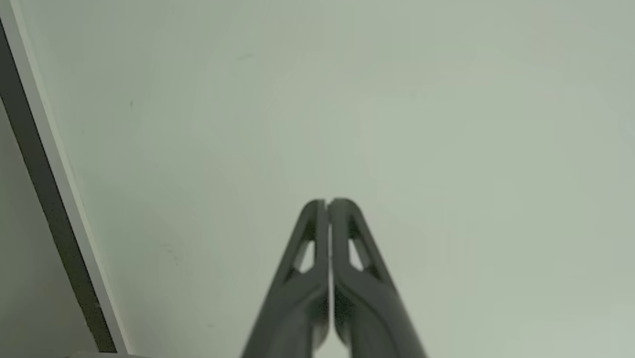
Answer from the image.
How far away does the point at <618, 0> sit from the point where this was shot in cm? Just the number. Answer: 56.7
Is the point at <491, 348> less than 50cm out from the lens? Answer yes or no. Answer: No
Is the distance from the camera to the point at <421, 185> smaller than the distance from the camera to the point at <331, 43>? Answer yes or no. Answer: No
Could you estimate how far the point at <62, 170> is from the camera in cm? Just the number. Answer: 72.1
